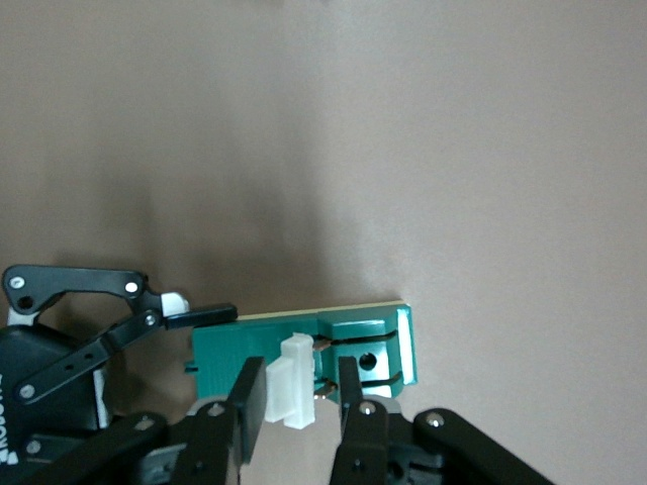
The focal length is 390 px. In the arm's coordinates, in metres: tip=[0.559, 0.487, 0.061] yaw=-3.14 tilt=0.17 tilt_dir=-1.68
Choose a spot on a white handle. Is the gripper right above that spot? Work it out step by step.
White handle: pixel (288, 389)
Spot straight below the gripper: (300, 383)
Error right in the image ≈ -0.005 m
Error up in the image ≈ -0.001 m
Image right, in the arm's axes = (cos(yaw), sin(yaw)) = (cos(-3.14), sin(-3.14)) = (-1.000, -0.002)
Image up, in the arm's axes = (-sin(yaw), cos(yaw)) = (0.002, -1.000)
Move = error right × image right + error up × image up = -0.005 × (-1.000, -0.002) + (-0.001) × (0.002, -1.000) = (0.005, 0.001) m
Target = tip + move = (0.559, 0.487) + (0.005, 0.001) = (0.564, 0.488) m
Distance to move = √(0.005² + 0.001²) = 0.005 m
Lined up (within 0.02 m)? 0.005 < 0.02, so yes
